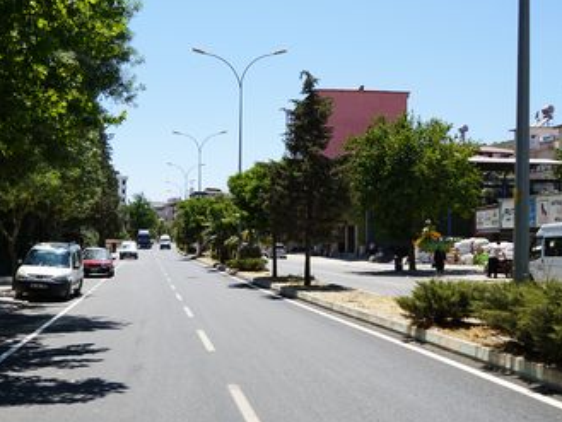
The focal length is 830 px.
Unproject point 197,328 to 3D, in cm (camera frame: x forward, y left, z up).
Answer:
(1697, 173, -243)

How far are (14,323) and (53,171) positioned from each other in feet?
36.0

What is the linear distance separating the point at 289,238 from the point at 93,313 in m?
13.6

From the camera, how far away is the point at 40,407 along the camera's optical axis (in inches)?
340

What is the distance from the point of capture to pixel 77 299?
26.7 meters

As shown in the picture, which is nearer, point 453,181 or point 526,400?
point 526,400

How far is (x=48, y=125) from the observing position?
62.1 ft

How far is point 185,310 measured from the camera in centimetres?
2200

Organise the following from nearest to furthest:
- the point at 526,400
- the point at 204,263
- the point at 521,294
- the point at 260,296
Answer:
the point at 526,400 → the point at 521,294 → the point at 260,296 → the point at 204,263

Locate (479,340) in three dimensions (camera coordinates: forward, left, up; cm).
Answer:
(1364, -318, -210)

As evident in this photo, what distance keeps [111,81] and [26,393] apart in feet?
49.3

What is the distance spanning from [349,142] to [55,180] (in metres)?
29.0

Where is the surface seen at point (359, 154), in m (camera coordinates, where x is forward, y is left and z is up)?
(52.34, -4.86, 3.51)

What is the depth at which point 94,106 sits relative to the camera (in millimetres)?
17342

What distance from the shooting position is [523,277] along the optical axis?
1362 centimetres

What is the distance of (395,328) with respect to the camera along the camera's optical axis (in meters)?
16.9

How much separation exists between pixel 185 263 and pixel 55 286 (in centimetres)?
4197

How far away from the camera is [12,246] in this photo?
34.2 m

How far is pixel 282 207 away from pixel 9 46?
21.2m

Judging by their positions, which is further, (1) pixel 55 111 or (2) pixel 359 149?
(2) pixel 359 149

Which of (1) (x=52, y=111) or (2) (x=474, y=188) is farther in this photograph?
(2) (x=474, y=188)

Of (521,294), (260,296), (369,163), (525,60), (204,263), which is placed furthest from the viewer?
(204,263)

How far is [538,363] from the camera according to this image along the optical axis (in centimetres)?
1090
